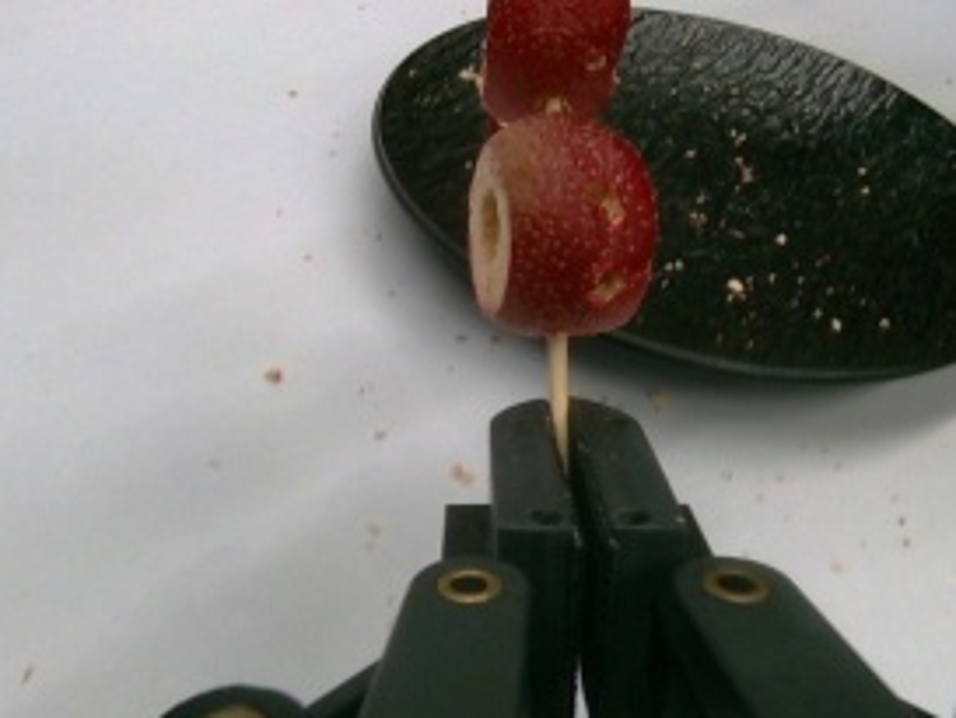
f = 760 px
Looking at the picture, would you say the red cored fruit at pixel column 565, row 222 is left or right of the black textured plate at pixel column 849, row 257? left
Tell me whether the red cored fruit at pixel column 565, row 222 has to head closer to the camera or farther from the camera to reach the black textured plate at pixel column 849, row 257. farther
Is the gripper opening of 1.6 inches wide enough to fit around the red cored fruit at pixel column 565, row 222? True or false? true
